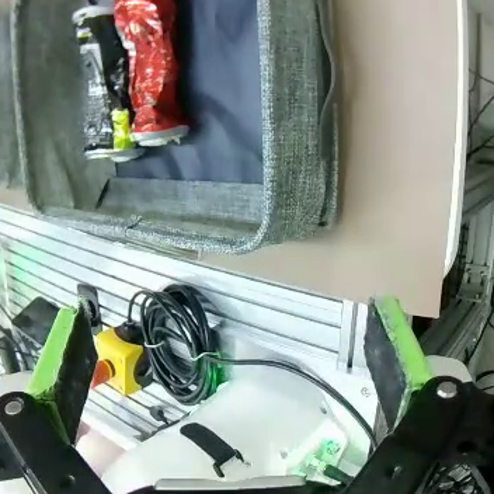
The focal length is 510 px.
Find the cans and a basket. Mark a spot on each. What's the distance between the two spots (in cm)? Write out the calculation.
Cans: at (150, 56), depth ≈ 38.8 cm
Basket: at (296, 73), depth ≈ 28.4 cm
Gap across the image ≈ 10.3 cm
Depth gap = 38.8 - 28.4 = 10.4 cm
Straight-line distance = √(gap across the image² + depth gap²) = √(10.3² + 10.4²) = 14.6 cm
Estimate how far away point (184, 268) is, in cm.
66.0
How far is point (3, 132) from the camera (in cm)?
52.2
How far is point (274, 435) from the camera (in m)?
0.460
